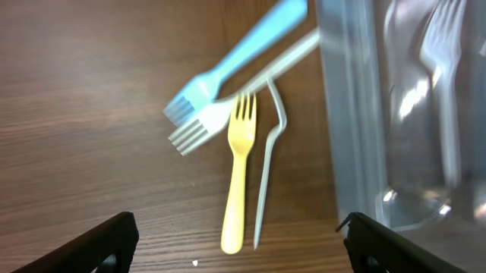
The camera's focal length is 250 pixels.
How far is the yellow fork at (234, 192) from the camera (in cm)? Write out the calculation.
Actual size: about 16.1 cm
Edges: (228, 253), (245, 96)
Size in the image = sqrt((245 - 228)^2 + (253 - 96)^2) = 158 px
Distance from the camera = focal length * actual size / size in the image = 250 * 16.1 / 158 = 25.5 cm
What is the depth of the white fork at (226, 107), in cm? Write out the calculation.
Actual size: about 16.7 cm
Edges: (176, 146), (318, 38)
Size in the image = sqrt((318 - 176)^2 + (146 - 38)^2) = 178 px
Distance from the camera = focal length * actual size / size in the image = 250 * 16.7 / 178 = 23.5 cm
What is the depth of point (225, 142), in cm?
23.9
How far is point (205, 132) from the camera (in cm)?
23.7
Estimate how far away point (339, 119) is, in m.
0.233
